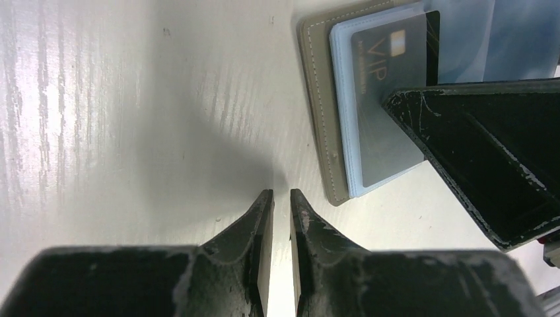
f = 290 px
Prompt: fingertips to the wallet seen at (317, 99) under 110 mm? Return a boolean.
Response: true

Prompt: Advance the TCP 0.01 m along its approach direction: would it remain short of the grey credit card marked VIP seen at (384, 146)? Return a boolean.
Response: true

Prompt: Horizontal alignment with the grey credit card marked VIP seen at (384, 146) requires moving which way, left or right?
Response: right

